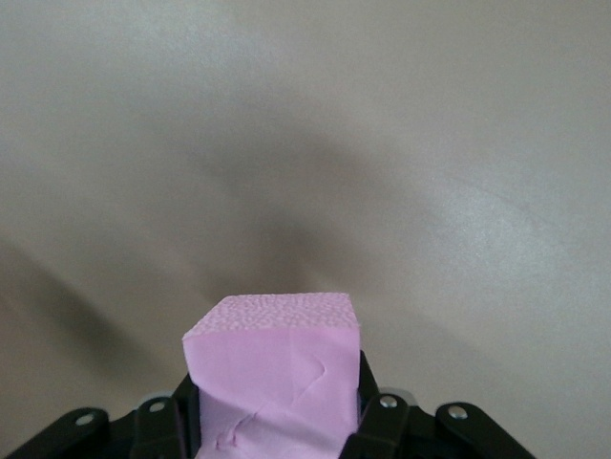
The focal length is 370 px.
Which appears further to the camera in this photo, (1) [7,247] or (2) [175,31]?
(1) [7,247]

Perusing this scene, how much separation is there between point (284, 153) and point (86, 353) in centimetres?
23.7

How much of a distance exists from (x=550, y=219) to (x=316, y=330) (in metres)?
0.188

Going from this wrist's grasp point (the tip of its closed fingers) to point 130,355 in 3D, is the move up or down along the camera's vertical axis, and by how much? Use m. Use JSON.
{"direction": "down", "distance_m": 0.042}

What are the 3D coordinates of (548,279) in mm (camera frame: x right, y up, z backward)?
(154, -31, -234)

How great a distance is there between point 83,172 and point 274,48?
0.580 ft

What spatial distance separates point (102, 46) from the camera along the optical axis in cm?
27.2

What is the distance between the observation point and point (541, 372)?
0.792 feet

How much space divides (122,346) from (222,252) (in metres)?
0.122

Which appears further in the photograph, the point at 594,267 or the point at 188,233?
the point at 188,233

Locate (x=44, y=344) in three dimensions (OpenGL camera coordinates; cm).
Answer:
(-22.7, -9.8, -31.6)

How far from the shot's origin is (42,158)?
29.4 cm

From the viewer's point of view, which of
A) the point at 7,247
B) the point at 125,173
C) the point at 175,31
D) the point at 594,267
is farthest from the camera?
the point at 7,247

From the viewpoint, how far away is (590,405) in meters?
0.238

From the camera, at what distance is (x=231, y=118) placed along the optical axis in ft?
0.853

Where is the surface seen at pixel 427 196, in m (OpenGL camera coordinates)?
(0.078, 0.023, -0.242)

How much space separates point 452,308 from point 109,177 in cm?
27.0

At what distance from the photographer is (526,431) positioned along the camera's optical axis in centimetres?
24.8

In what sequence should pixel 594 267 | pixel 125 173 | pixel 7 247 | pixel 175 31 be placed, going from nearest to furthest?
pixel 594 267 < pixel 175 31 < pixel 125 173 < pixel 7 247

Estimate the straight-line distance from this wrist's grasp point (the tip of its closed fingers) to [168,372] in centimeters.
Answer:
17.5

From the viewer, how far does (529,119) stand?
0.224 meters

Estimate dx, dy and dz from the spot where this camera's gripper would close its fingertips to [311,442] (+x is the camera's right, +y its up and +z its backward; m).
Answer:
(0.012, -0.012, 0.039)

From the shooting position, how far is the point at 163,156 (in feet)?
0.898

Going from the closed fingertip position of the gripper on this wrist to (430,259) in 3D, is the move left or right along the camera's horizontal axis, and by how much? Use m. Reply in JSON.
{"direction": "right", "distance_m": 0.092}

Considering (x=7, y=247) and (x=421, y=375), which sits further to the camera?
(x=7, y=247)

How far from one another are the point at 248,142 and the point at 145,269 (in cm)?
12.9

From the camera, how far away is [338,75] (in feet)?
0.796
